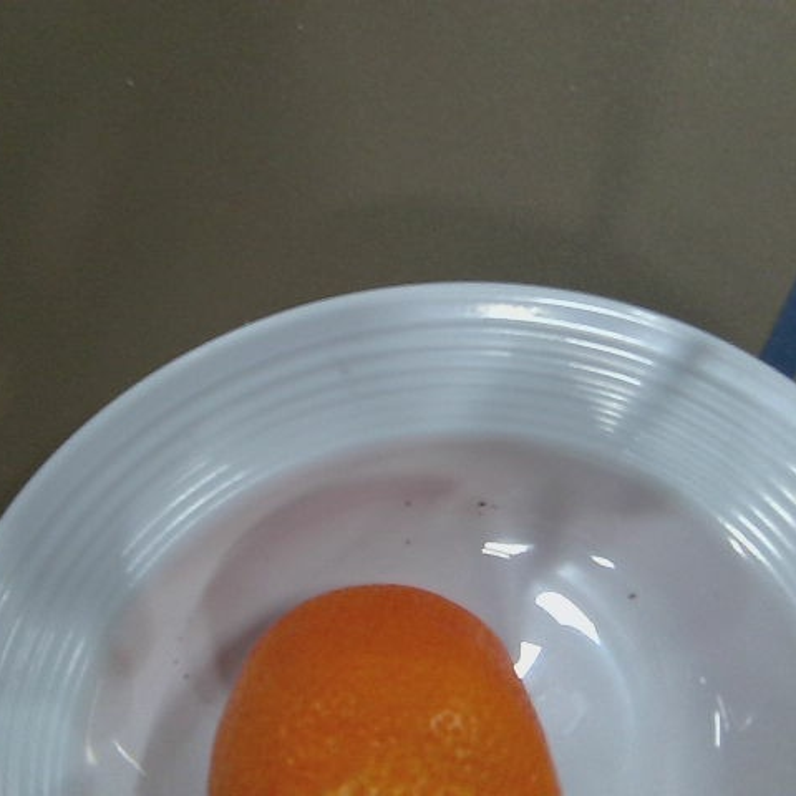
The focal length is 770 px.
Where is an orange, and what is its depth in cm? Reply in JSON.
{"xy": [380, 698], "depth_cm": 13.5}
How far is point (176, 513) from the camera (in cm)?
15.2
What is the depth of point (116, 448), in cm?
14.6
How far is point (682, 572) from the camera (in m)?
0.17
